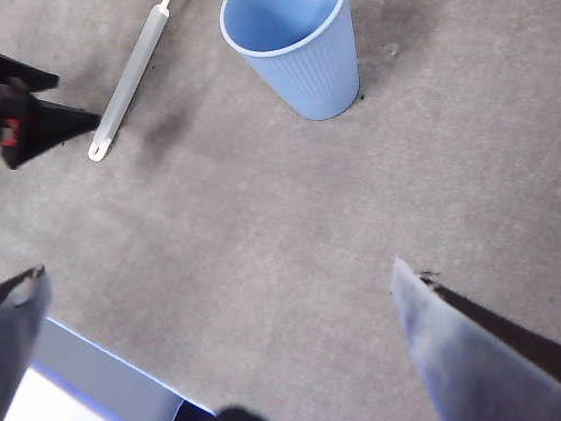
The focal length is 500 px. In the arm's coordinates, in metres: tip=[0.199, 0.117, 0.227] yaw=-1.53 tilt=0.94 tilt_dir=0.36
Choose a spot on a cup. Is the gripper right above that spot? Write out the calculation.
Cup: pixel (319, 68)
Where the gripper would land: (361, 382)
Offset right in the picture ≈ 0.008 m, after correcting for the viewing angle (in raw pixels, the point is left of the landing spot)
Offset up in the picture ≈ 0.177 m
Picture right, in the arm's axes = (cos(yaw), sin(yaw)) = (cos(-1.53), sin(-1.53)) = (0.041, -0.999)
Picture up, in the arm's axes = (-sin(yaw), cos(yaw)) = (0.999, 0.041)
Move = offset right × picture right + offset up × picture up = 0.008 × (0.041, -0.999) + 0.177 × (0.999, 0.041) = (0.177, -0.001) m
New position = tip + move = (0.199, 0.117) + (0.177, -0.001) = (0.376, 0.116) m
Distance to move = √(0.177² + (-0.001)²) = 0.177 m
Lined up (within 0.02 m)? 0.177 ≥ 0.02, so no
